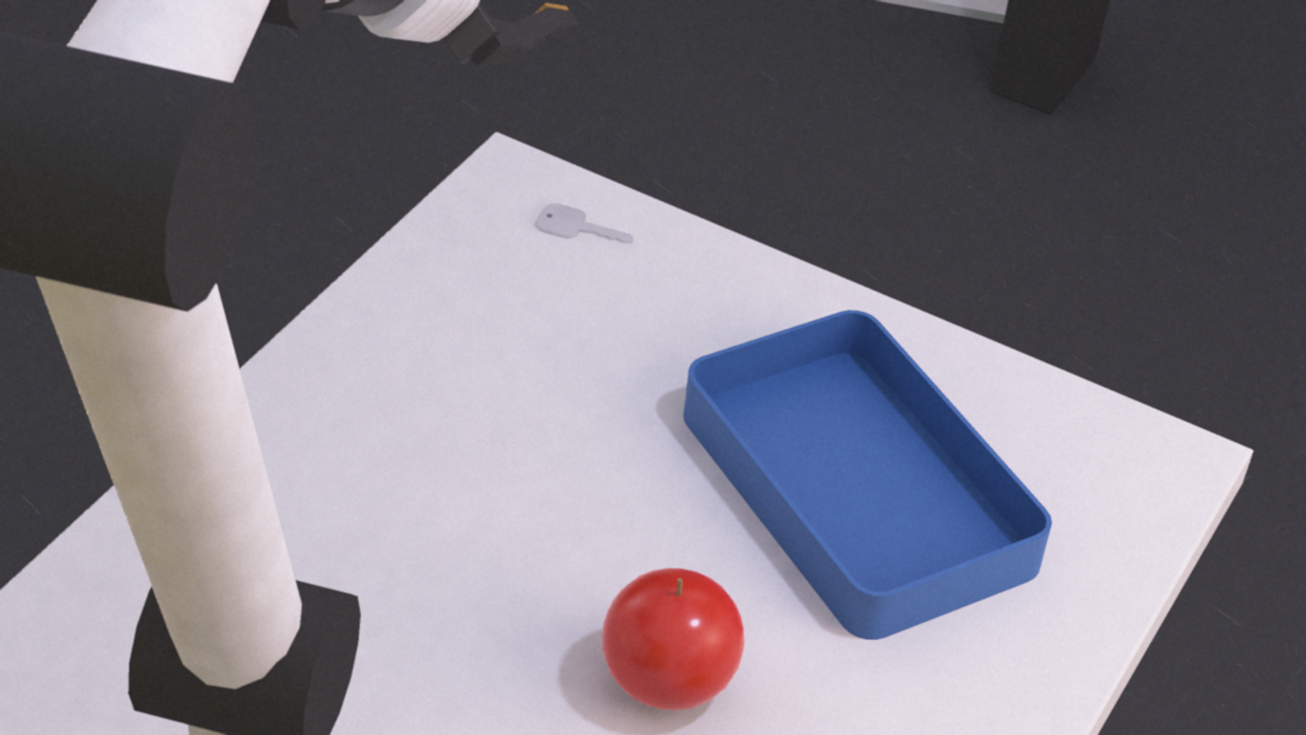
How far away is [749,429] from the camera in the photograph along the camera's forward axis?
1.385m

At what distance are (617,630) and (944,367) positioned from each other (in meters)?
0.323

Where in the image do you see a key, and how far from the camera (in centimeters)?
(574, 224), 150.5 centimeters

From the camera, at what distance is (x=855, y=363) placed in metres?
1.432

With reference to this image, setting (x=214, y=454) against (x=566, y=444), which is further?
(x=566, y=444)

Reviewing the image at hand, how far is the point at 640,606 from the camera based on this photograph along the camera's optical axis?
1205 mm

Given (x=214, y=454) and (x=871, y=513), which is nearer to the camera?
(x=214, y=454)

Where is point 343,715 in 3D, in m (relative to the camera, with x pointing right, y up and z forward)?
(-0.151, -0.171, 1.219)

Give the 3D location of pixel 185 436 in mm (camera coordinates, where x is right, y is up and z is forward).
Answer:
(-150, -22, 797)

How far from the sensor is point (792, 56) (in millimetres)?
2701

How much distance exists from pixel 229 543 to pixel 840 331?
0.621 metres

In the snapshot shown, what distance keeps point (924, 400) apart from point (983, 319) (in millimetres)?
1033

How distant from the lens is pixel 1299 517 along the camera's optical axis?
2.237 m

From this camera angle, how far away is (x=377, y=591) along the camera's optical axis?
1280 millimetres

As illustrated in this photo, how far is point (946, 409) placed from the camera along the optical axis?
1.369 metres

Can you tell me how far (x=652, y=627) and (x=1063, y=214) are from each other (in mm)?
1429

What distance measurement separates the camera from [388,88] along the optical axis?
2.605m

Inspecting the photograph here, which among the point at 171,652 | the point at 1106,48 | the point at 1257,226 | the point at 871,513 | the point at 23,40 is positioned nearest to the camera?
the point at 23,40
